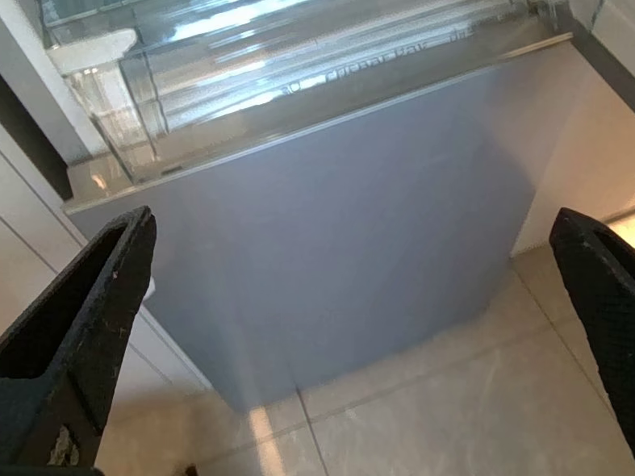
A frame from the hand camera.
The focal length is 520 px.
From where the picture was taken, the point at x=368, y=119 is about 57.6 centimeters away.
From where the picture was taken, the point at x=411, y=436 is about 115.7 centimeters away.
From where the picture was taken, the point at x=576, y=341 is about 124.2 centimeters away.
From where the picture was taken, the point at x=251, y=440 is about 118.7 centimeters away.
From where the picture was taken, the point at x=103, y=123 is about 53.6 centimeters away.
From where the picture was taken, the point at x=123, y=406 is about 113.7 centimeters away.
